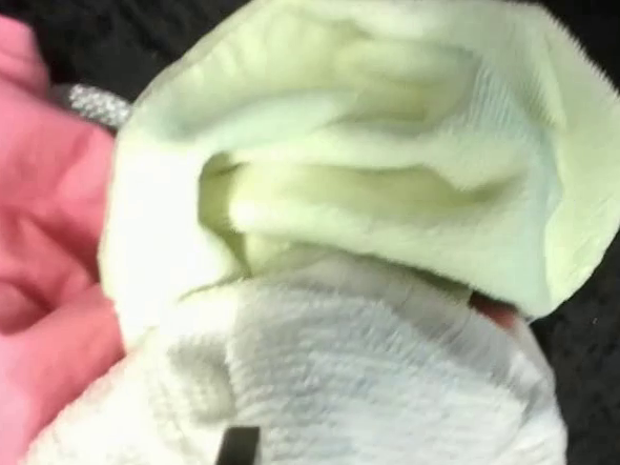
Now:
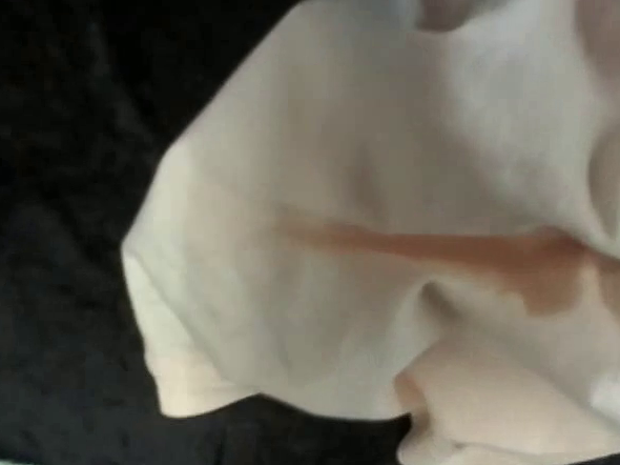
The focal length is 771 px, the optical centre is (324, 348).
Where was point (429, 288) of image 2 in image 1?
out of view
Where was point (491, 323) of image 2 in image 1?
out of view
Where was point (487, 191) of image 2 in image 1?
out of view
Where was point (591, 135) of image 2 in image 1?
out of view
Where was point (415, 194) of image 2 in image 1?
out of view
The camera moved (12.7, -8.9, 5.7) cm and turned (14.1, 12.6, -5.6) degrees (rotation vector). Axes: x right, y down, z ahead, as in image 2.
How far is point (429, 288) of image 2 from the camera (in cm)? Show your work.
Same point in image 1: out of view, so can't triangulate
Estimated depth ~ 22.1 cm
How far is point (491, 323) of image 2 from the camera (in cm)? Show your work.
Same point in image 1: out of view, so can't triangulate
Estimated depth ~ 22.0 cm
